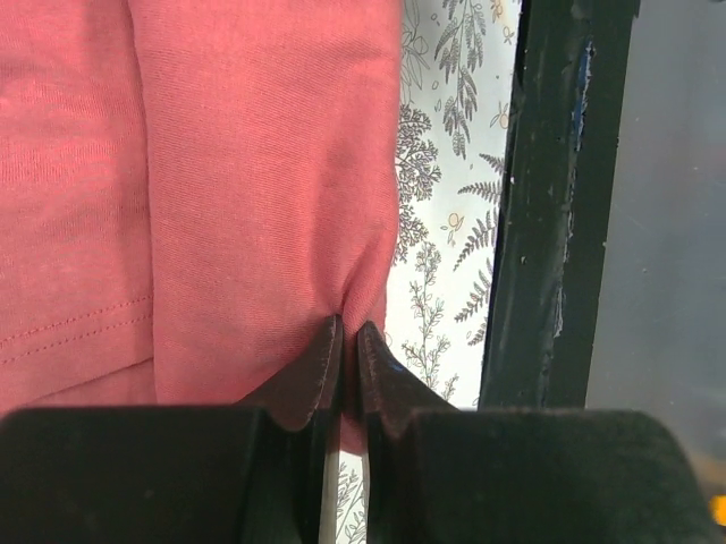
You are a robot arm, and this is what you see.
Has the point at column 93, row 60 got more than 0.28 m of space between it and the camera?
No
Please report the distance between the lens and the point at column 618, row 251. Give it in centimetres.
35.5 cm
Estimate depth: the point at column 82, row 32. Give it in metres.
0.134 m
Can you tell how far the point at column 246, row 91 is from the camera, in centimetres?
13.1 cm
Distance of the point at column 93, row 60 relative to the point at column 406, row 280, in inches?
6.3 in
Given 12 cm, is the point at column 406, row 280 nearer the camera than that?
No
